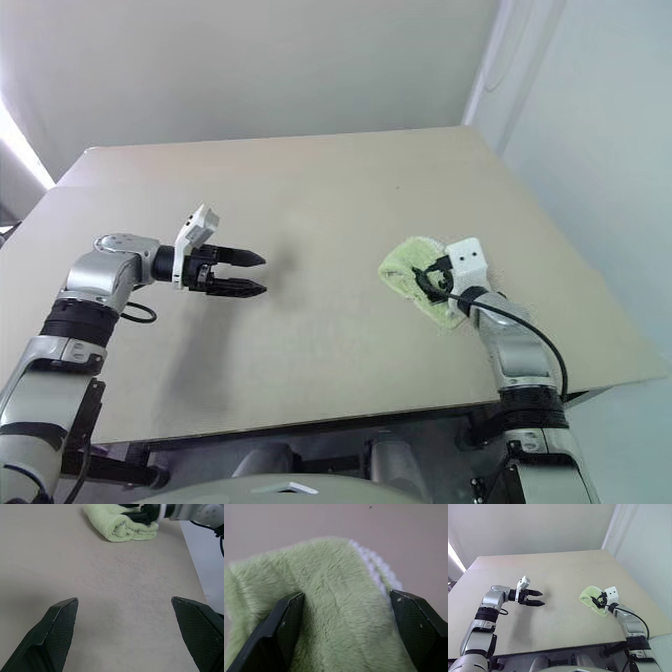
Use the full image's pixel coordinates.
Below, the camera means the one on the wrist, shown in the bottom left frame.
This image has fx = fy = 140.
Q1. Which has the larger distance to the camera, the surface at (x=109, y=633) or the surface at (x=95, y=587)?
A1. surface at (x=95, y=587)

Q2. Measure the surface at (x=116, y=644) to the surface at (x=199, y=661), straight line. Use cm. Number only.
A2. 10.9

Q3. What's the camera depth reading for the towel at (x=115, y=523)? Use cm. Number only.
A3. 24.9

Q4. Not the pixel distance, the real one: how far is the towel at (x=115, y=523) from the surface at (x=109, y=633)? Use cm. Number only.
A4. 19.1

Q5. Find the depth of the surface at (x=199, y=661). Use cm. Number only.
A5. 7.0

